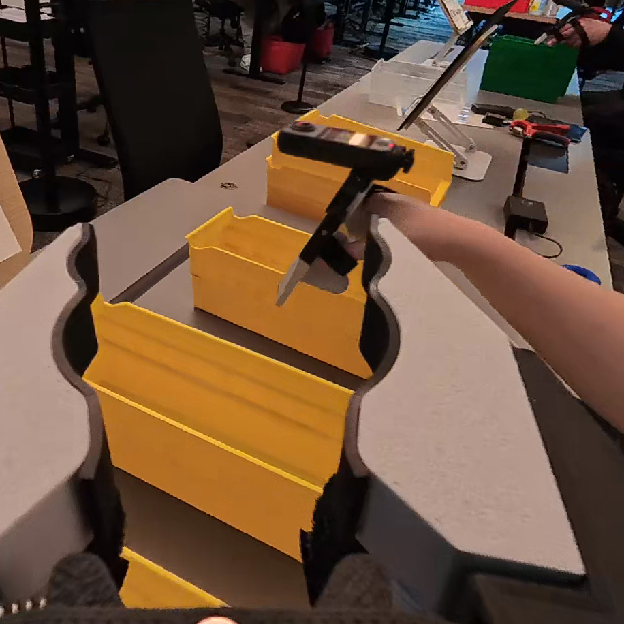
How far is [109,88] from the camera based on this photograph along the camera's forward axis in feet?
3.26

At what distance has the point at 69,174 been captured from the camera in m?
2.51

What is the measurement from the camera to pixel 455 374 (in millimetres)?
90

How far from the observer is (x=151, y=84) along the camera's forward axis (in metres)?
1.12

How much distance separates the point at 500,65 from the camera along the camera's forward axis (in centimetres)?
205.0

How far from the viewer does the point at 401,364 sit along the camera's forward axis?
0.09 meters

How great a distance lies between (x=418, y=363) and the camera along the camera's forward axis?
9.2 cm

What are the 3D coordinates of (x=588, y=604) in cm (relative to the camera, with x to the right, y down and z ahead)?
(2.8, 3.0, 6.5)

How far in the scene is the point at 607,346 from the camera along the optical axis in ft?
1.57

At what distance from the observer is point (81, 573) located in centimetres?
5.9
